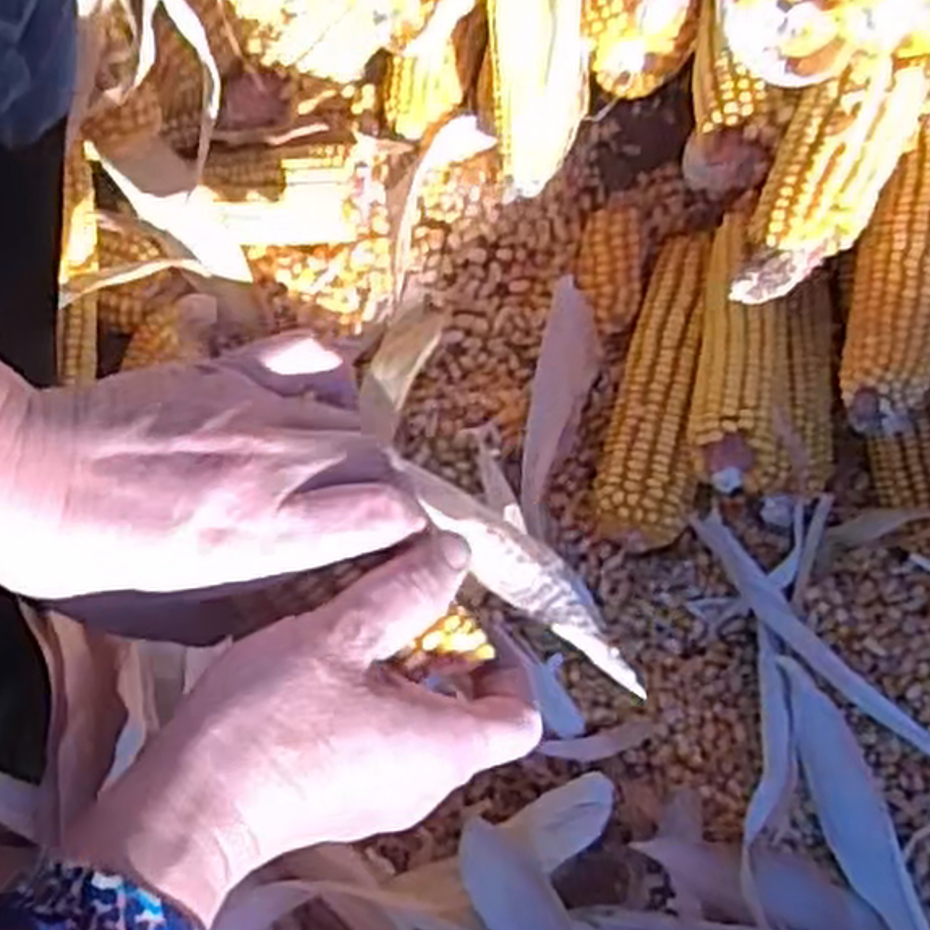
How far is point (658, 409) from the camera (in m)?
0.614
